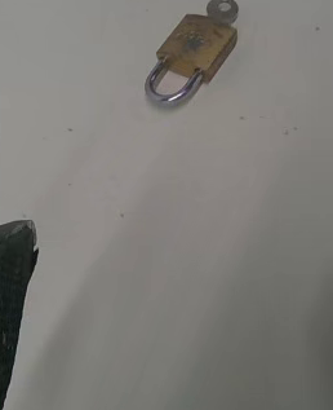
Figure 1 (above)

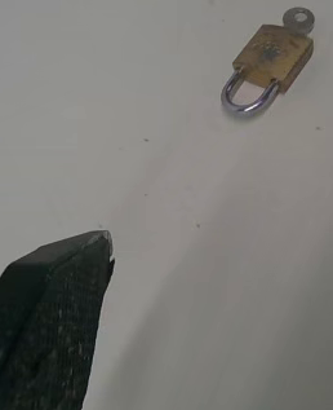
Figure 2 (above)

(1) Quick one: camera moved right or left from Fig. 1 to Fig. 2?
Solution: Left.
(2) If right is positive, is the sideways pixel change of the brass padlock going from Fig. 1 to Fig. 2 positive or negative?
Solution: Positive.
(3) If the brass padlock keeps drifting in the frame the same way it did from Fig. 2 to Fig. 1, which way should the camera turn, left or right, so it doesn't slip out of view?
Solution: Left.
